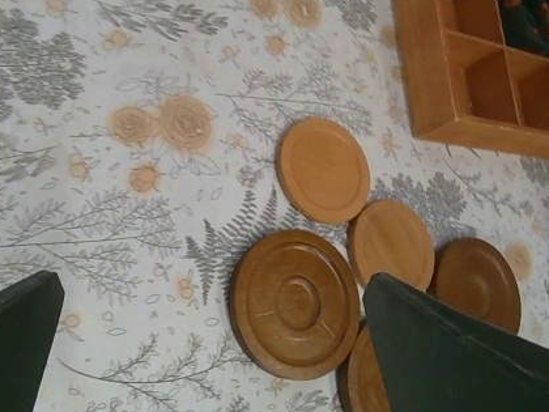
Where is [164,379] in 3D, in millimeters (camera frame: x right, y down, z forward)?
(-71, 112, 319)

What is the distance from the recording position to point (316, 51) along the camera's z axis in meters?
0.46

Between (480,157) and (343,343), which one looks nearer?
(343,343)

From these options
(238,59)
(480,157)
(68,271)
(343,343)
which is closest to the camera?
(68,271)

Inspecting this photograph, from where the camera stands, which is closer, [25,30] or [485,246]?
[25,30]

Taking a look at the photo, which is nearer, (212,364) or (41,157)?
(41,157)

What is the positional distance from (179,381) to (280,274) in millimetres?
104

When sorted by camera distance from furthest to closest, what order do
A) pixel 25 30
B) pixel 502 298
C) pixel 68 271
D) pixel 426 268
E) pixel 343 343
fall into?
1. pixel 502 298
2. pixel 426 268
3. pixel 343 343
4. pixel 25 30
5. pixel 68 271

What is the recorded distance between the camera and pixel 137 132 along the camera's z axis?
0.35 metres

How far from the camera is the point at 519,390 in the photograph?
77 mm

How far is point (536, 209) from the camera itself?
0.57m

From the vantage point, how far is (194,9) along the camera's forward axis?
40.1cm

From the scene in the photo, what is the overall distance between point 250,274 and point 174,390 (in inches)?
3.68

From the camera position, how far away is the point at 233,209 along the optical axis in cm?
37.5

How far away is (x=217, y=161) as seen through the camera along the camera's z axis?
37.8 centimetres

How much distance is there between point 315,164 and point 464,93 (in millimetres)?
222

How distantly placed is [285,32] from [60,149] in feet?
0.73

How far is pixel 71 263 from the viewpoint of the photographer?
306mm

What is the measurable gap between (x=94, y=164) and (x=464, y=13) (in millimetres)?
431

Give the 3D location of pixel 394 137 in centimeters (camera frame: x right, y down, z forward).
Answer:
(10.8, -6.2, 48.1)

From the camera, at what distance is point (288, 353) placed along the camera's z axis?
0.36 meters

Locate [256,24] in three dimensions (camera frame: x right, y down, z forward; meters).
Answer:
(-0.016, -0.152, 0.430)

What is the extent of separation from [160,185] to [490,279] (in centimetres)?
32.3
